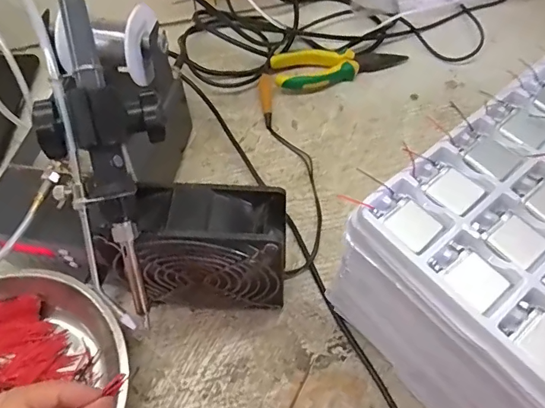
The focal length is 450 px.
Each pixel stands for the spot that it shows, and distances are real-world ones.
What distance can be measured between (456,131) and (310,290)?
172 mm

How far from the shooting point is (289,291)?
0.378 metres

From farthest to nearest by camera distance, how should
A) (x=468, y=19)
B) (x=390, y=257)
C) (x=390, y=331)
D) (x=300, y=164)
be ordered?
(x=468, y=19), (x=300, y=164), (x=390, y=331), (x=390, y=257)

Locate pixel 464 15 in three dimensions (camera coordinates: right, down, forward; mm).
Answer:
(234, -230, 548)

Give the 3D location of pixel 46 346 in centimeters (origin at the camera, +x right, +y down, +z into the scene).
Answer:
(-17.8, 11.2, 35.4)

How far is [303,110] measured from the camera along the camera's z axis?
0.485 meters

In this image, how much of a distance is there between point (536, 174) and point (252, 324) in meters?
0.231

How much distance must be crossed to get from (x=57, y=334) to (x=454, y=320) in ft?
0.980

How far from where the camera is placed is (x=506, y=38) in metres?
0.544

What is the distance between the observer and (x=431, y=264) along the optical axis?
0.820ft

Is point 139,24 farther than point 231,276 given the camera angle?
Yes

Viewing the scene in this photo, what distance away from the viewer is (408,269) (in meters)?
0.254

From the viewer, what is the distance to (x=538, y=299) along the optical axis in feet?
0.787

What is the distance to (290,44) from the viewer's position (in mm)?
526

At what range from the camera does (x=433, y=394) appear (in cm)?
30.3

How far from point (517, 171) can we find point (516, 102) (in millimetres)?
63

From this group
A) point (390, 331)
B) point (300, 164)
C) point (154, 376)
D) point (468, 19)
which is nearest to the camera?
point (390, 331)

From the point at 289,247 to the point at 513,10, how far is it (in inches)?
17.23

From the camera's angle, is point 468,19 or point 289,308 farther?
point 468,19

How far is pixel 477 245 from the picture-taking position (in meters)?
0.256

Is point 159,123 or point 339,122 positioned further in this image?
point 339,122

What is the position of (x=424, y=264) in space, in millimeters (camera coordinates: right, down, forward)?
(84, 34, 248)

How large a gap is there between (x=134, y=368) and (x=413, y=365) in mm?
208
